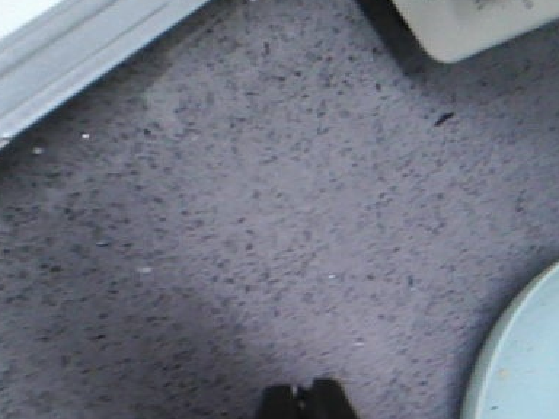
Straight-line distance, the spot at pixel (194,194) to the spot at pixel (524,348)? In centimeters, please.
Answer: 16.0 cm
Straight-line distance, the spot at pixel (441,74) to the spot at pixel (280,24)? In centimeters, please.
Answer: 7.7 cm
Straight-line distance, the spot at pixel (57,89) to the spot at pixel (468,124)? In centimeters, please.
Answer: 17.7 cm
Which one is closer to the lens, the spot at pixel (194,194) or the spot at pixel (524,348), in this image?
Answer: the spot at pixel (194,194)
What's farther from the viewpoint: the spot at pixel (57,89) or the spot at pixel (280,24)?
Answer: the spot at pixel (280,24)
